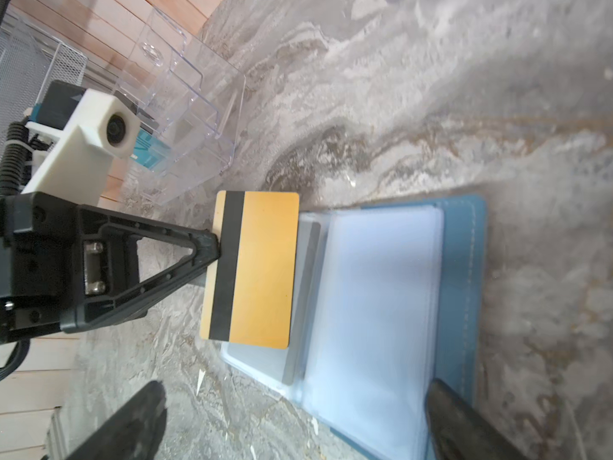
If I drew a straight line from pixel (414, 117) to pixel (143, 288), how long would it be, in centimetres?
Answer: 17.2 cm
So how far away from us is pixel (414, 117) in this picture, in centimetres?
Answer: 15.2 cm
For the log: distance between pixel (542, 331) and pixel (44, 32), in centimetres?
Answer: 86.8 cm
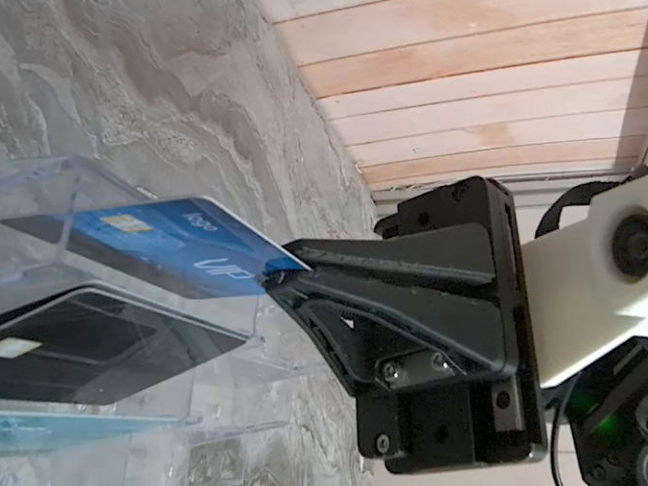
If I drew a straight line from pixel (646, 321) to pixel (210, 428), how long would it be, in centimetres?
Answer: 27.9 cm
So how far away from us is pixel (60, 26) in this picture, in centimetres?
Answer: 28.3 cm
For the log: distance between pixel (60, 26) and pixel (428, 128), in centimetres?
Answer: 56.2 cm
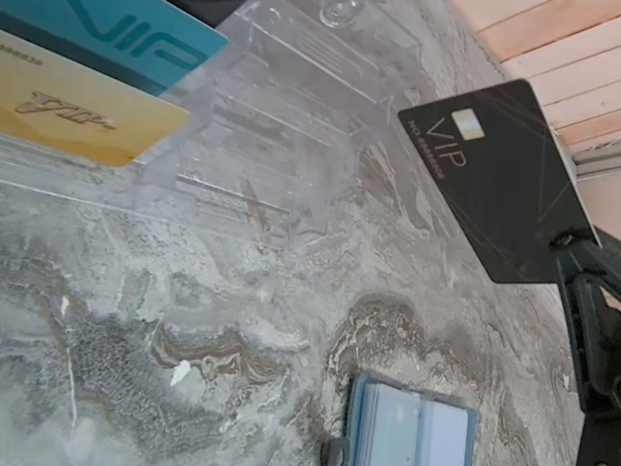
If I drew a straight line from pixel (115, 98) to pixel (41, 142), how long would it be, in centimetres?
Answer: 4.3 cm
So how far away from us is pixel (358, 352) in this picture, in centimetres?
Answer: 39.6 cm
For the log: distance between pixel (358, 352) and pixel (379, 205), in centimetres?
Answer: 10.6 cm
